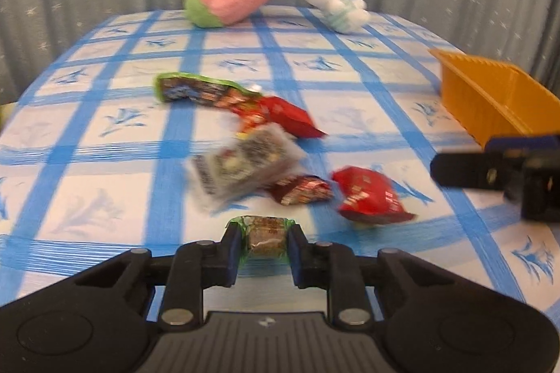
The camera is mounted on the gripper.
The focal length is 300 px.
**Question:** If I nudge the long green packet at <192, 90> closer to the small dark red candy at <300, 189>, which way does it travel in the photo, left or right?
**Answer:** Right.

**Question:** Reading the image from right to left, which do you come to first, the red packet at <288, 115> or the long green packet at <192, 90>?
**Answer:** The red packet.

**Question:** If this photo were flipped upside down, would the red packet at <288, 115> appear above the small dark red candy at <300, 189>?
**Answer:** No.

**Question:** Were both items moved onto the same ray from the camera without changing their distances, which would be the occluded one, the green-wrapped candy at <266, 234> or the red packet at <288, 115>?
**Answer:** The red packet.

